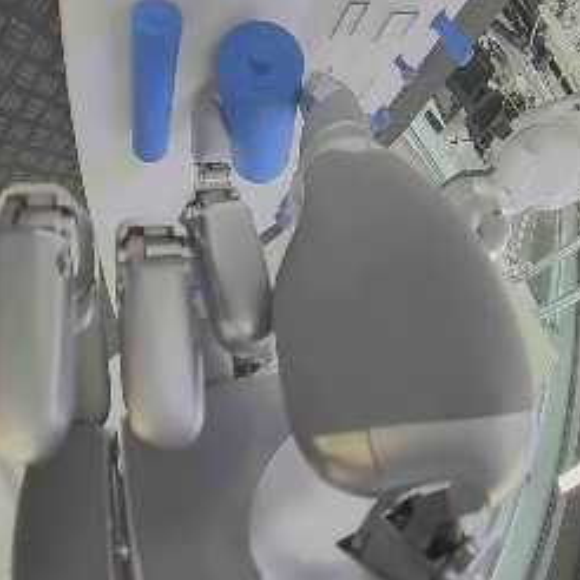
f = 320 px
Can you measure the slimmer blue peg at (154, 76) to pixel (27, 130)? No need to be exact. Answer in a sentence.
The distance is about 2 inches.

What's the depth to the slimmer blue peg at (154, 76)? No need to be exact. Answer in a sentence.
That's 3 inches.

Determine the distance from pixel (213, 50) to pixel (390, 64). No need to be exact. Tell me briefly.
~8 inches

